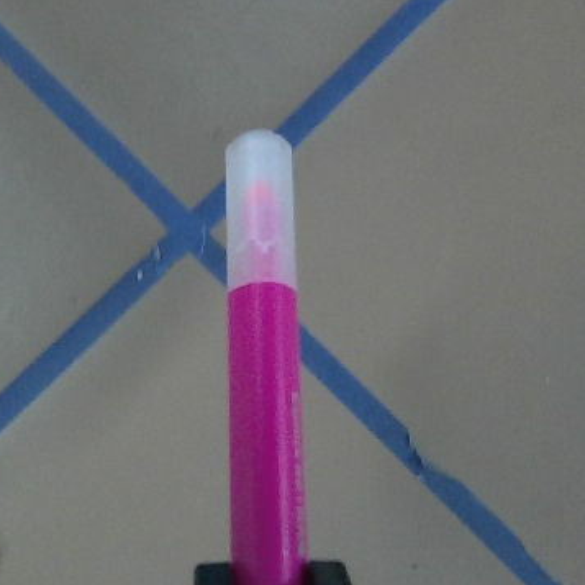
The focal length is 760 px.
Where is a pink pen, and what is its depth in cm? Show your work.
Location: (269, 557)
Opposite edges: (232, 432), (300, 430)
Apparent size = sqrt((300 - 232)^2 + (432 - 430)^2) = 68 px
True size: about 1.4 cm
Distance = focal length * true size / apparent size = 760 * 1.4 / 68 = 15.6 cm
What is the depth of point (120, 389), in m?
0.260
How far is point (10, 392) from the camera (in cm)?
25.8
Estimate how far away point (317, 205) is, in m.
0.272
